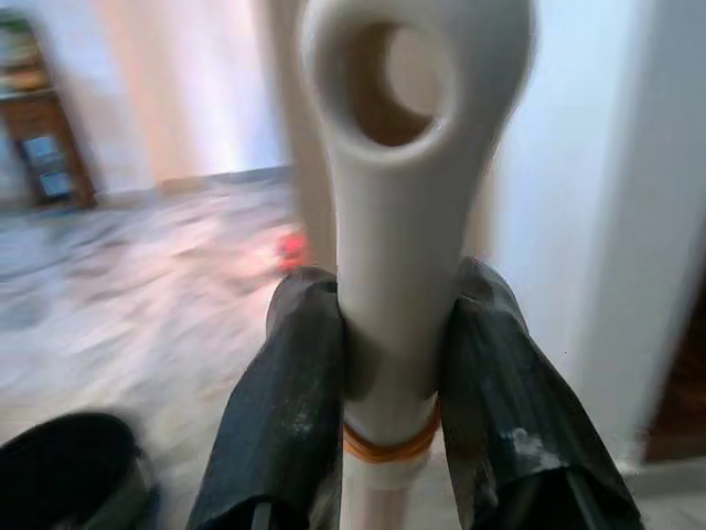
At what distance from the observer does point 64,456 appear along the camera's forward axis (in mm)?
847

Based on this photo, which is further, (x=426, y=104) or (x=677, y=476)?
(x=677, y=476)

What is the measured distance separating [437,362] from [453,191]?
0.04 m

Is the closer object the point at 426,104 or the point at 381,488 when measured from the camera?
the point at 426,104

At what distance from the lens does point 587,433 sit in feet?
0.20

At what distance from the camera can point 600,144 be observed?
61.3 cm

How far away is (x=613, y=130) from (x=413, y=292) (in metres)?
0.63

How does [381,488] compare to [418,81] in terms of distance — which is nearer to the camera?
[418,81]

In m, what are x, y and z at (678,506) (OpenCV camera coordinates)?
(0.617, 0.463, 0.868)

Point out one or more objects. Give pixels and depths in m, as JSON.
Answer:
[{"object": "broom handle", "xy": [404, 199], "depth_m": 0.062}]

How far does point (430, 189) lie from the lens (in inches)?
2.42

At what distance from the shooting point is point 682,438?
2.658 feet

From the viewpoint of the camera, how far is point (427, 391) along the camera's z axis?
0.09 meters

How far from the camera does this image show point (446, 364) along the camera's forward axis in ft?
0.25

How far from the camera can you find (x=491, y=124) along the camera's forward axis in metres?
0.06

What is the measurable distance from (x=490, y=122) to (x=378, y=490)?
0.09 m

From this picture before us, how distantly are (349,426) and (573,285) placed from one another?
0.74 metres

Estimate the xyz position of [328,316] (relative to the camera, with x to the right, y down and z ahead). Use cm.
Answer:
(-0.5, 0.9, 7.6)
